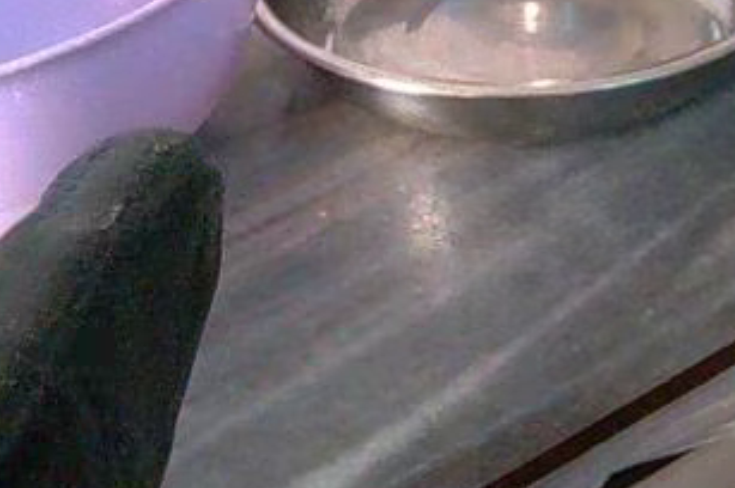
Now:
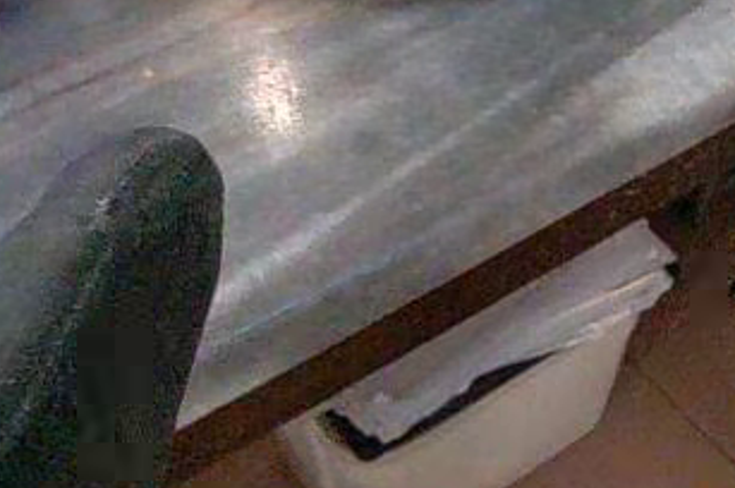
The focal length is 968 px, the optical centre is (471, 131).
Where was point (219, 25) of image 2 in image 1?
[384, 165]
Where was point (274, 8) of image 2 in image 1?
[433, 147]
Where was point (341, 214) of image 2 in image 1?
[504, 354]
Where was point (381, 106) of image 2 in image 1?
[538, 247]
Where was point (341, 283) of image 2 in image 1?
[506, 423]
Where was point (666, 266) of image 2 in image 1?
out of view
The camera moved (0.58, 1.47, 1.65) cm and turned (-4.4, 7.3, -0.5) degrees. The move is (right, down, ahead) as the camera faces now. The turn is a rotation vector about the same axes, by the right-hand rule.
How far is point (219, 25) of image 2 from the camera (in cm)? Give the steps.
Match in image 1: (384, 165)
Lens distortion: small
Corrected for the turn = (384, 165) rotated by (4.4, -7.3, 0.5) degrees = (257, 89)
Shift in y = 89 - 25 = 64 px
Pixels from centre = 89 - 131 = -42 px
Depth = (focal length * move down - pixels from centre * move ahead) / shift = (968 * 1.47 - (-42) * 1.65) / 64 = (1422.96 - (-69.3)) / 64 = 1492.26 / 64 = 23.3 cm
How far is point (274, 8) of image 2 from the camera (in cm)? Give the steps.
Match in image 1: (433, 147)
Lens distortion: small
Corrected for the turn = (433, 147) rotated by (4.4, -7.3, 0.5) degrees = (308, 71)
Shift in y = 71 - 8 = 63 px
Pixels from centre = 71 - 131 = -60 px
Depth = (focal length * move down - pixels from centre * move ahead) / shift = (968 * 1.47 - (-60) * 1.65) / 63 = (1422.96 - (-99)) / 63 = 1521.96 / 63 = 24.2 cm
